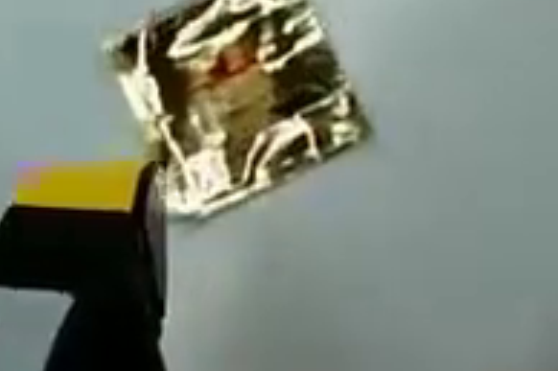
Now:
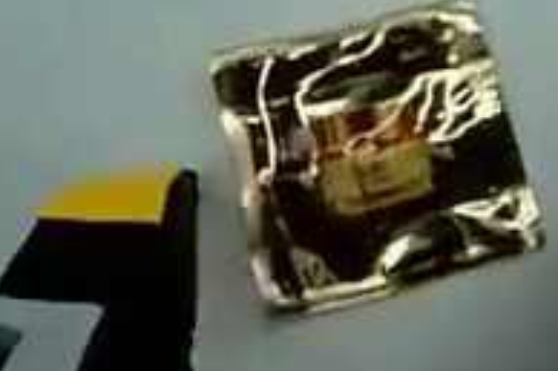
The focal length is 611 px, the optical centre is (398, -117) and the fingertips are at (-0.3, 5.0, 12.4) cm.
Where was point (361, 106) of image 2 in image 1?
[214, 49]
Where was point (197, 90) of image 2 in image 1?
[99, 65]
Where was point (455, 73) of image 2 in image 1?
[280, 10]
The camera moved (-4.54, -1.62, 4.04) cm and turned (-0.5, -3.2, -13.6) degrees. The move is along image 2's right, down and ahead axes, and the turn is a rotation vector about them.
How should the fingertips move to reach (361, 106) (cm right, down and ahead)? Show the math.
Same point in image 1: (214, 49)
Lens distortion: too large to triangulate
Depth by eye: about 12.9 cm
Right of the camera: about -0.8 cm
Down from the camera: about 4.9 cm
From the fingertips = (right, down, depth) - fingertips = (-0.8, 4.9, 12.9) - (-0.3, 5.0, 12.4) = (-0.5, -0.1, 0.5) cm
Between the fingers? yes
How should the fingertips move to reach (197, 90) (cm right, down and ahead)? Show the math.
Same point in image 1: (99, 65)
Lens distortion: large, but it mostly cancels out here
Corrected for the turn = (99, 65) rotated by (0.5, 3.2, 13.6) degrees = (108, -15)
Shift in y = -15 - 90 = -105 px
Pixels from centre = -15 - (-117) = 102 px
Depth = (focal length * move down - pixels from centre * move ahead) / shift = (611 * (-1.62) - 102 * 4.04) / (-105) = (-989.82 - 412.08) / (-105) = -1401.9 / (-105) = 13.4 cm
Right of the camera: about -4.8 cm
Down from the camera: about 4.9 cm
From the fingertips = (right, down, depth) - fingertips = (-4.8, 4.9, 13.4) - (-0.3, 5.0, 12.4) = (-4.5, -0.1, 1.0) cm
Between the fingers? maybe
